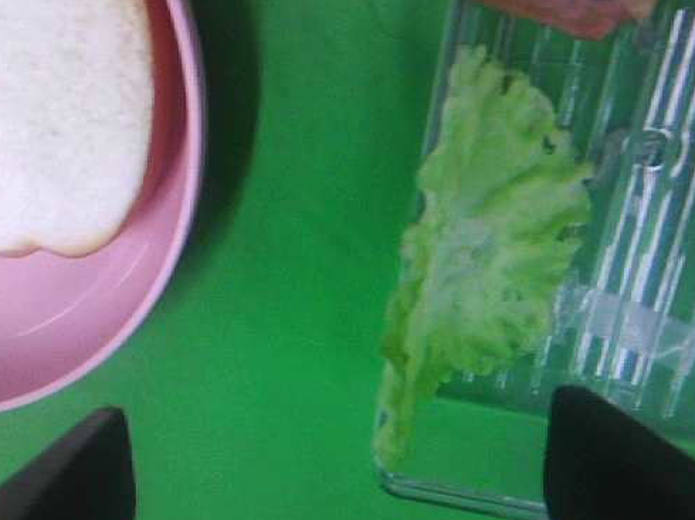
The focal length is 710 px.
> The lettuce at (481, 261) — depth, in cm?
approx. 22.4 cm
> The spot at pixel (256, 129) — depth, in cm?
approx. 23.6 cm
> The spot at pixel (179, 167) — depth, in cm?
approx. 22.0 cm
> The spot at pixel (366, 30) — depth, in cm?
approx. 22.3 cm
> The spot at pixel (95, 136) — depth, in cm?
approx. 21.1 cm
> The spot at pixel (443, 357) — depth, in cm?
approx. 23.5 cm
